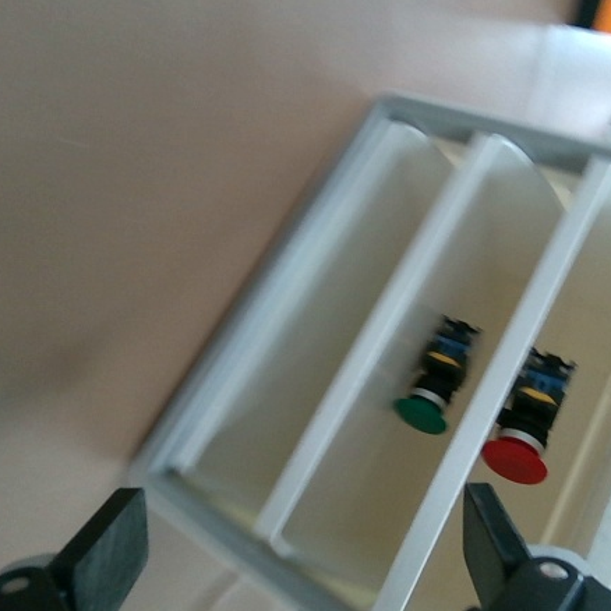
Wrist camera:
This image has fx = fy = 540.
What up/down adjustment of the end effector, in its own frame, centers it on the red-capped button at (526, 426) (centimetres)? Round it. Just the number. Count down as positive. 3
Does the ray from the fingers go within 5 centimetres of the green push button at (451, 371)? No.
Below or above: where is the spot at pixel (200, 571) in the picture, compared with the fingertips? Below.
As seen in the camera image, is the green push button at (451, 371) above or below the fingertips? Above.
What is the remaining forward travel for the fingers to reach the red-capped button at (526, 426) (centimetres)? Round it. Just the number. 14
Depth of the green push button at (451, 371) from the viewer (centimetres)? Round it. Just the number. 36
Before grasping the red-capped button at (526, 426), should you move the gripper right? Yes.
